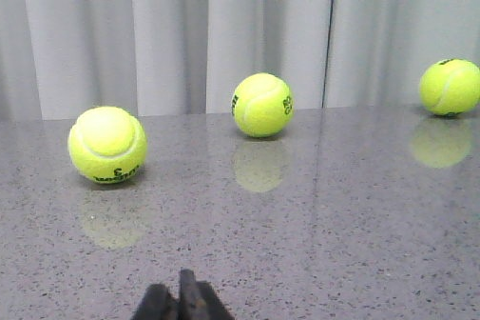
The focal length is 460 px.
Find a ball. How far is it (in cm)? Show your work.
Location: (106, 138)
Opposite edges: (67, 145), (146, 145)
Apparent span = 146 - 67 = 79 px
Real span ≈ 7.1 cm
Depth = focal length · real span / apparent span = 460 · 7.1 / 79 = 41.3 cm
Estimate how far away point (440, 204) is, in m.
0.353
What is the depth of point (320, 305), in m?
0.252
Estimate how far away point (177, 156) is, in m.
0.503
